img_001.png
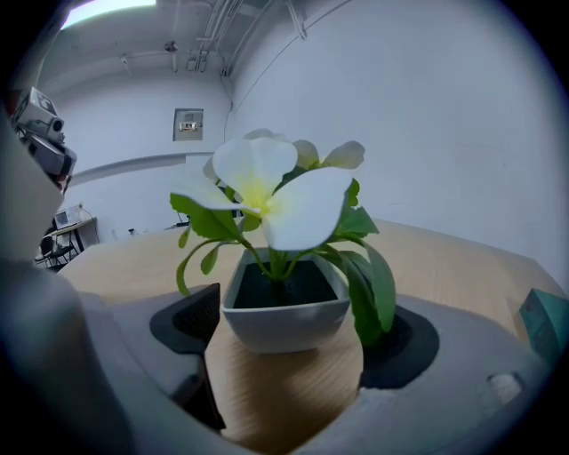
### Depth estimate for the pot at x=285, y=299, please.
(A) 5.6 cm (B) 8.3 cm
B

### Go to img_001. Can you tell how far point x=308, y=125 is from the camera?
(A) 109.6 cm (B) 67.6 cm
B

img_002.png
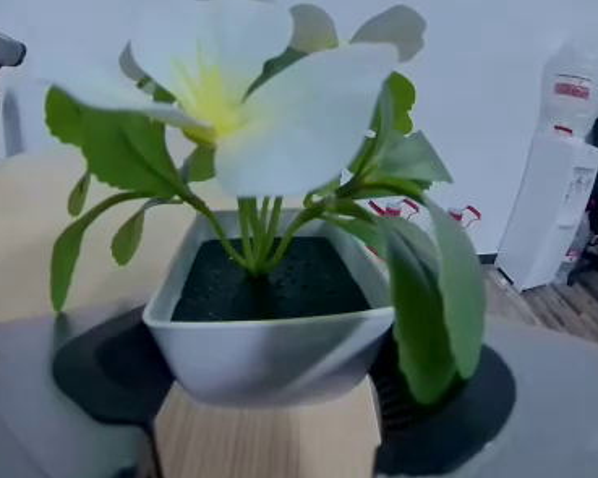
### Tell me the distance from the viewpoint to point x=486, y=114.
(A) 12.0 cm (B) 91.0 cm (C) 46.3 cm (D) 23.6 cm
B

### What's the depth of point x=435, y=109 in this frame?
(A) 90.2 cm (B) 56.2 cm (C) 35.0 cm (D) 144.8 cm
A

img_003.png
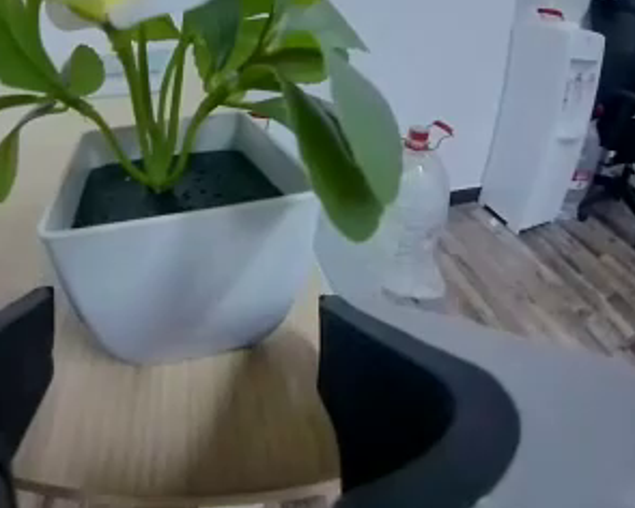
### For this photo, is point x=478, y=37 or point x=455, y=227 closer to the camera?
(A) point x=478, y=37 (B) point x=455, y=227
A

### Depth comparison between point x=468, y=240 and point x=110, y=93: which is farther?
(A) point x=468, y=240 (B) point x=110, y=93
A

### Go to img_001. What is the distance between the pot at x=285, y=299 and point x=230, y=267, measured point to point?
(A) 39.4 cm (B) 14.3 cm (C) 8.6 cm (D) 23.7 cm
B

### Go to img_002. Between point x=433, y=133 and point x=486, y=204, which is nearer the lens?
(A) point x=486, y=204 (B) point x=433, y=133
B

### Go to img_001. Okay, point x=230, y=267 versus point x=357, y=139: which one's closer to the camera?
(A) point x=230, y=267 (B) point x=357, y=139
A

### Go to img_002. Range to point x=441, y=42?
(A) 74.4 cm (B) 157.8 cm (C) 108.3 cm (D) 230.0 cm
A

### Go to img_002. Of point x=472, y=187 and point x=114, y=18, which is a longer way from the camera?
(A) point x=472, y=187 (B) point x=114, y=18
A

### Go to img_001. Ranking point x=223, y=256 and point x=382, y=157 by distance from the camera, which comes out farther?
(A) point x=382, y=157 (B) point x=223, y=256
A

